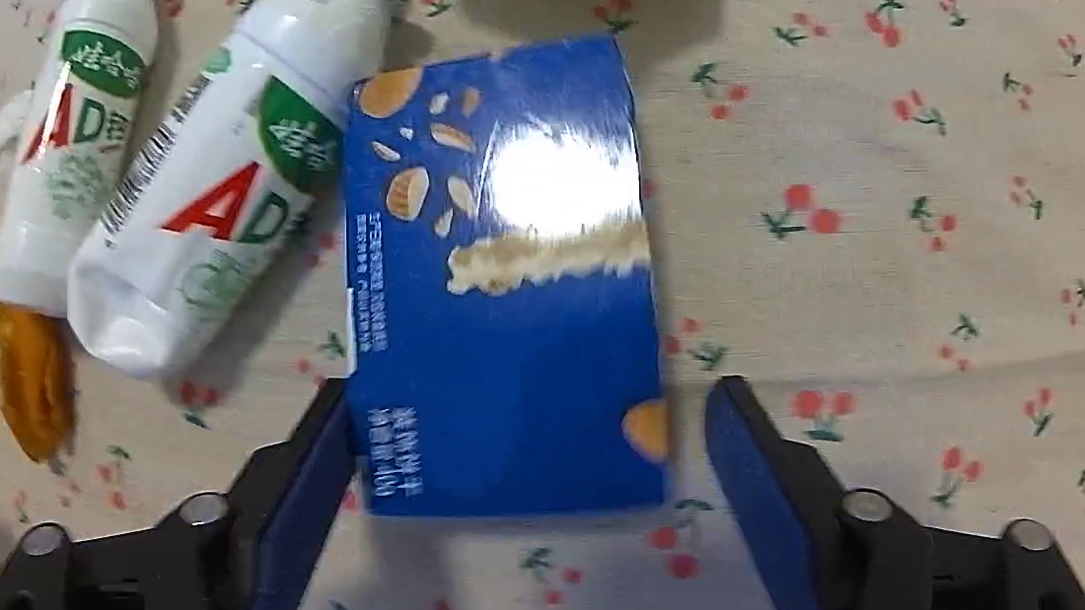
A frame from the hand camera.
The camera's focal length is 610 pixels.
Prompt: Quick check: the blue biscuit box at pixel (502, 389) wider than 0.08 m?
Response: No

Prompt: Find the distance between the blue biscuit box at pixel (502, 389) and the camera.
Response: It's about 0.109 m away.

